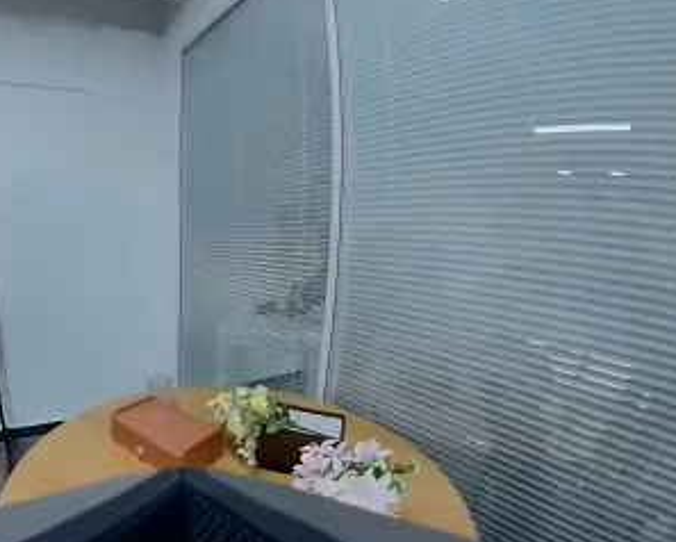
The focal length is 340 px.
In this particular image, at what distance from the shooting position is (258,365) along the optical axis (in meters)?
1.482

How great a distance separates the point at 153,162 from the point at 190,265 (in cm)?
71.9

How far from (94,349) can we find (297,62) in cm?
186.0

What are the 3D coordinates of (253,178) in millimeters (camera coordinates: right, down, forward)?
(-346, -408, 1473)

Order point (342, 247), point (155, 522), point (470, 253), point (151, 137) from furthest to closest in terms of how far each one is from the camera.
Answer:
point (151, 137) > point (342, 247) > point (470, 253) > point (155, 522)

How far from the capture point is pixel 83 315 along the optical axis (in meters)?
1.595

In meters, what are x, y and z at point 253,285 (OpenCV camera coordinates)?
(-0.362, 0.063, 1.500)

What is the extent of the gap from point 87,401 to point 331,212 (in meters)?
1.840

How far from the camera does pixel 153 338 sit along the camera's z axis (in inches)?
75.99

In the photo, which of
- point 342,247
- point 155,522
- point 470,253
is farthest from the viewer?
point 342,247

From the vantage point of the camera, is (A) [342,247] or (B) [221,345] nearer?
(A) [342,247]

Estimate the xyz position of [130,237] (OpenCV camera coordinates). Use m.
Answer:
(-1.206, -0.227, 1.801)

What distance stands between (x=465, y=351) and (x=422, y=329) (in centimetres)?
13.6

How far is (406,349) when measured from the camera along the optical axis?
105.2 cm

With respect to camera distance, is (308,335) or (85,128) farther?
(85,128)

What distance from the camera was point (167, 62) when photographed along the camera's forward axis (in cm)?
193.0

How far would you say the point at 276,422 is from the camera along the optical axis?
2.400 feet

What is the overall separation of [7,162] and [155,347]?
1.466 metres

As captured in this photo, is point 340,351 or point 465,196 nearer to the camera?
point 465,196

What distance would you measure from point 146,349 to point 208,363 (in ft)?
1.670

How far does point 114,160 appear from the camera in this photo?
5.666ft

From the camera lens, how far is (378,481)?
52.6 centimetres

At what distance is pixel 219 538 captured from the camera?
0.249 ft
